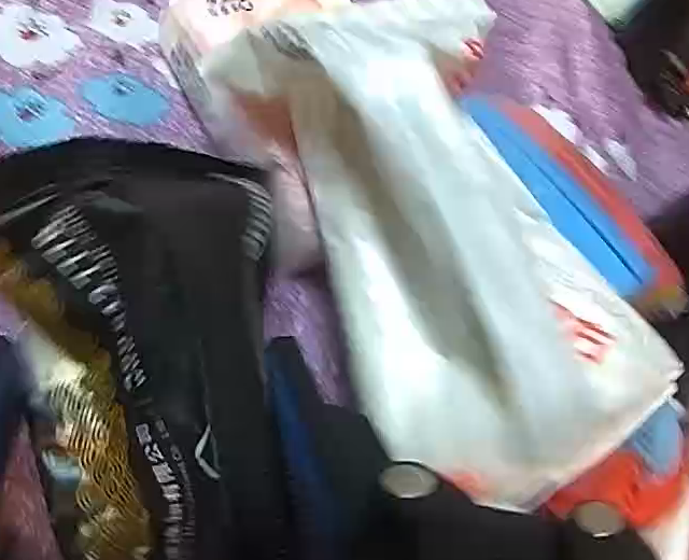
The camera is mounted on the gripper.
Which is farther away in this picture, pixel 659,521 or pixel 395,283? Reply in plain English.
That's pixel 659,521.

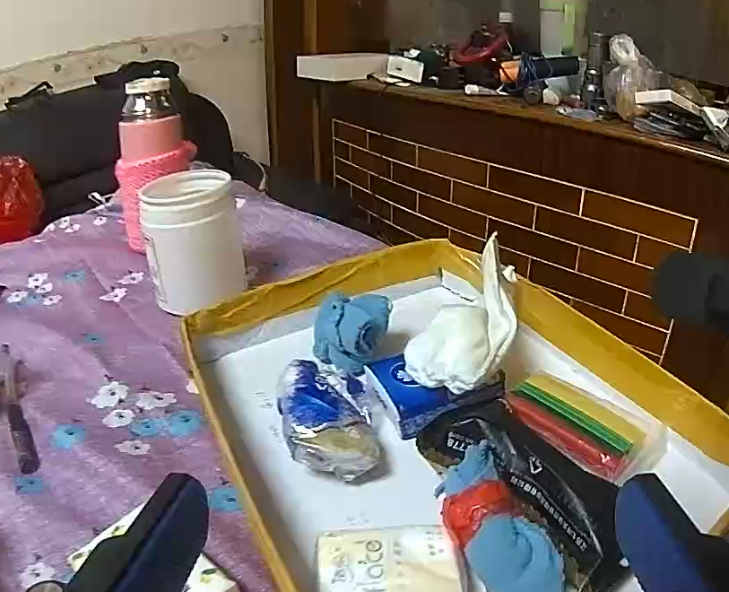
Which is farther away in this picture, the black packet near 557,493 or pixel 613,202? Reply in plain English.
That's pixel 613,202.

